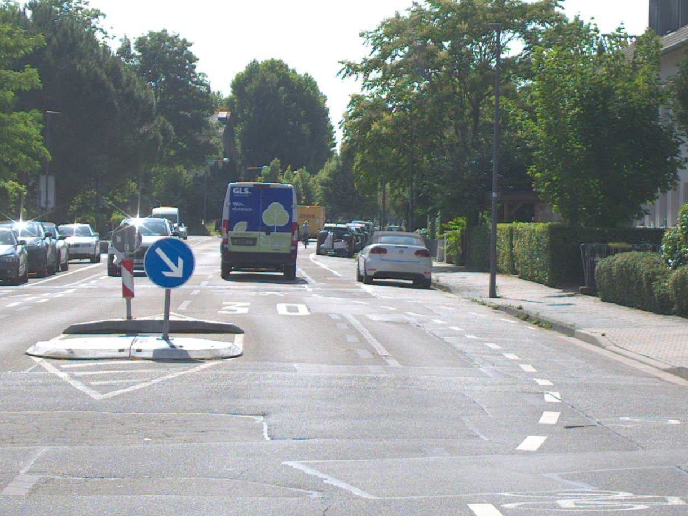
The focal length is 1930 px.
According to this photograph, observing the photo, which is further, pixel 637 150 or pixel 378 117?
pixel 378 117

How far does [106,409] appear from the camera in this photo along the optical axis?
15598mm

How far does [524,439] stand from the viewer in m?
14.0

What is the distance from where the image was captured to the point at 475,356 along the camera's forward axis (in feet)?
74.3

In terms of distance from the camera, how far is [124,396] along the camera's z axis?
54.0ft

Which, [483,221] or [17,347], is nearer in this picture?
[17,347]

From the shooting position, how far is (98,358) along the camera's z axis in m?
20.7

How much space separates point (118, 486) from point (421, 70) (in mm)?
60833

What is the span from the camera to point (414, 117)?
68.4m

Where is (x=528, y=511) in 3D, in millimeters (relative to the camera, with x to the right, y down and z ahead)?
(980, 1340, 10277)

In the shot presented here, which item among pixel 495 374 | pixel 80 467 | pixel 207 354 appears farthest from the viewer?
pixel 207 354

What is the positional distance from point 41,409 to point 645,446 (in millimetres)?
5055

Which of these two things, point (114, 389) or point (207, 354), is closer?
point (114, 389)

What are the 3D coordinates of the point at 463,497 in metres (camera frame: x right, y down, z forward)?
(0.68, 1.34, 10.90)

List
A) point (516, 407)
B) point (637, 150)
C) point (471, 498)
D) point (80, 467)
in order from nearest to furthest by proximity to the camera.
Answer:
1. point (471, 498)
2. point (80, 467)
3. point (516, 407)
4. point (637, 150)

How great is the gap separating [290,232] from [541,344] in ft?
85.9

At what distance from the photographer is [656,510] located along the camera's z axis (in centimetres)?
1050

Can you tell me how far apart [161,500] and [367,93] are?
204 feet

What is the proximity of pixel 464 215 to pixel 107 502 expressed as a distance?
69.2 meters

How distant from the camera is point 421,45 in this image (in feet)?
230

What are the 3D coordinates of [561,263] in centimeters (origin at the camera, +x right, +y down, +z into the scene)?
(539, 13, 4788)

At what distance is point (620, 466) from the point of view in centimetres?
1231

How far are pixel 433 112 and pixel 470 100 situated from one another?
2215 millimetres
